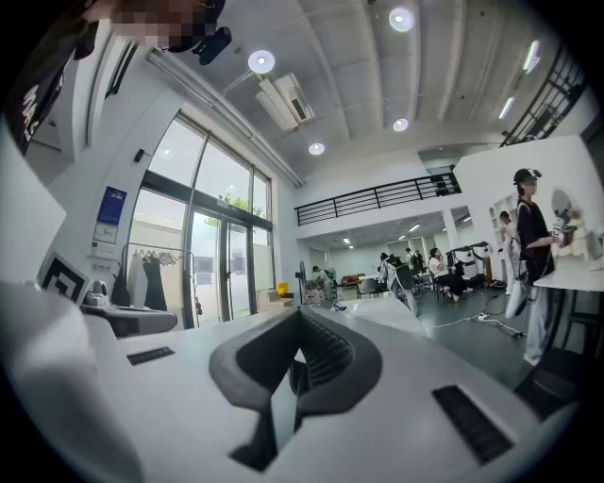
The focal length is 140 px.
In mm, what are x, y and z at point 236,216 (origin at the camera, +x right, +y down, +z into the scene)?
(-1603, -493, 3175)

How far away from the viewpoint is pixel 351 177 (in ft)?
16.72

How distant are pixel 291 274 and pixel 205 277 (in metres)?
2.76

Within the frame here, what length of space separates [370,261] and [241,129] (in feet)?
27.47

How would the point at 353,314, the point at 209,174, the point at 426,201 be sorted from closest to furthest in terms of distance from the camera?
the point at 353,314 < the point at 209,174 < the point at 426,201

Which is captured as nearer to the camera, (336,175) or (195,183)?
(195,183)

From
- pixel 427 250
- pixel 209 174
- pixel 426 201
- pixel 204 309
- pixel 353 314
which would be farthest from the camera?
pixel 427 250

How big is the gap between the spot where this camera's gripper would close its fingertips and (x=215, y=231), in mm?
3185

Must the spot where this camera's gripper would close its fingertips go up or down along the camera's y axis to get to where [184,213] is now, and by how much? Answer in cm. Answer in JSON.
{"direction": "up", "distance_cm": 48.7}

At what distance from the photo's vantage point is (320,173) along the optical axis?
18.682 feet

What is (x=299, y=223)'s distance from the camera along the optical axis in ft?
18.71

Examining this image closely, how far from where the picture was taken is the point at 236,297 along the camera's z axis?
2.79 m

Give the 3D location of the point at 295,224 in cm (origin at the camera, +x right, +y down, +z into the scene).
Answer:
(-33.1, -49.1, 564.7)

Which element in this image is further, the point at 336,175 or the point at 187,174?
the point at 336,175

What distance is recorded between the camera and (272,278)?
4.13 metres

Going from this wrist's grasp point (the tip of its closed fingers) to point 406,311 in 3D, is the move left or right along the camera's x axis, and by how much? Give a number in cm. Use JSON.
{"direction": "right", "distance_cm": 75.4}

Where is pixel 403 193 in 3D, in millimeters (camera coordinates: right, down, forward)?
(3407, -1493, 4219)

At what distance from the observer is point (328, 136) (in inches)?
191.09

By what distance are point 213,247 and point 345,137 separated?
19.511 ft

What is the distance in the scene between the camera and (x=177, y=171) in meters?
2.05

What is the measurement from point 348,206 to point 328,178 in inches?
58.85

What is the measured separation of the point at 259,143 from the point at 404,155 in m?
5.16

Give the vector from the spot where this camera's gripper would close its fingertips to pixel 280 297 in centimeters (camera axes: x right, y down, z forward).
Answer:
(-61.9, 156.5, 351.7)

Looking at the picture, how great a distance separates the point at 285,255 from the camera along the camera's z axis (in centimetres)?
452.4

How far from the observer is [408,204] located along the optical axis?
3.98 metres

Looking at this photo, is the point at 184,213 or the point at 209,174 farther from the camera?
the point at 209,174

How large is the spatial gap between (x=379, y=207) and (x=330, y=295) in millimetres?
3745
